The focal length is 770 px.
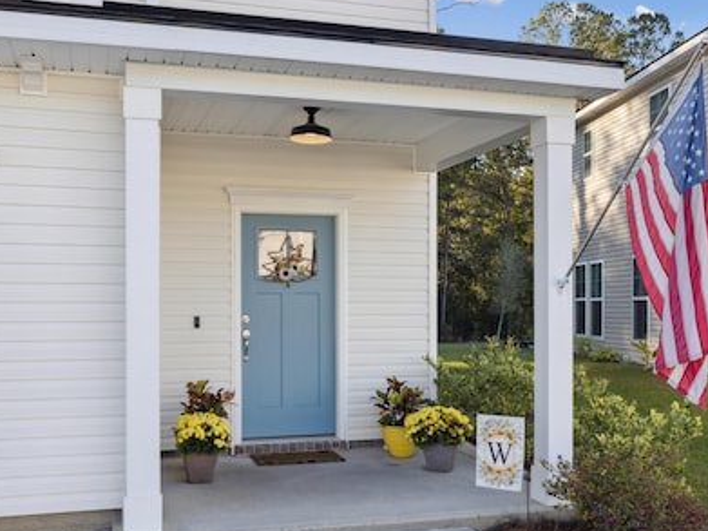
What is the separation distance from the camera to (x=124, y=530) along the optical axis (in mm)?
4232

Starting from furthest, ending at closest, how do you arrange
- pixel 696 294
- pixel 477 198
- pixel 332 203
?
pixel 477 198
pixel 332 203
pixel 696 294

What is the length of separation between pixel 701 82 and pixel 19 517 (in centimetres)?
456

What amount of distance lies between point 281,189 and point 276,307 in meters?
1.01

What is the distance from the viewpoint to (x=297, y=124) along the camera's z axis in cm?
602

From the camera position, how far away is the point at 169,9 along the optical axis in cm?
411

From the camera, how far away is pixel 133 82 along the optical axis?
4.31 meters

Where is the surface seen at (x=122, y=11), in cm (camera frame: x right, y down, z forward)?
(-122, -134, 404)

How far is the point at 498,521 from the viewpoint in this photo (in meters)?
4.73

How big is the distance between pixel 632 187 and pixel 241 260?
3.31 meters

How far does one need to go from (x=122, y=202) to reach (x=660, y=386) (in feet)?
29.8

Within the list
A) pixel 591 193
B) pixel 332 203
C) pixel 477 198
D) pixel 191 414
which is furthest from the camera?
pixel 477 198

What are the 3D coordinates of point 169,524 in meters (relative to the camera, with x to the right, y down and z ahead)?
(-1.07, 1.50, 4.42)

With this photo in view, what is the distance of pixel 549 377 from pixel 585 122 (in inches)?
526

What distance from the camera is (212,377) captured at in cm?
635

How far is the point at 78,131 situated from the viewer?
4.55m

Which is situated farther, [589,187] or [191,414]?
[589,187]

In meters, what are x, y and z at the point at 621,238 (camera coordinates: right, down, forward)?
(5.34, -0.54, 15.48)

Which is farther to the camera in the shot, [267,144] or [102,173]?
[267,144]

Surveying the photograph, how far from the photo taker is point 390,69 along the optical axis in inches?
177

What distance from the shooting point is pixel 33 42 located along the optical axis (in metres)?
4.00

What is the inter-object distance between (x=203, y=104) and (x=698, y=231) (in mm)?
3292

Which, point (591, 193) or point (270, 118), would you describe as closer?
point (270, 118)
